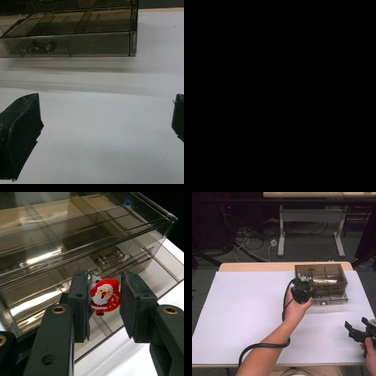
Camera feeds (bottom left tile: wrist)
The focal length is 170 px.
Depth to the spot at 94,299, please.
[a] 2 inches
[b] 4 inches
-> [b]
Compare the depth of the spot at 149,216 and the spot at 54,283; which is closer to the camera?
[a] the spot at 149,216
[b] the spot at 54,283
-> [b]
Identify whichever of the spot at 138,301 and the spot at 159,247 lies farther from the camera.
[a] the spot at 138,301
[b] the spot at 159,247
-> [b]
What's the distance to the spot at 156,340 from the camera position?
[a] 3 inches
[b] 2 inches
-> [a]
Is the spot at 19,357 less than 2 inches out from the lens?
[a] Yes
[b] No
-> [b]
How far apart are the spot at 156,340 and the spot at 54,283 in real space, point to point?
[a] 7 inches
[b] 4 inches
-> [b]
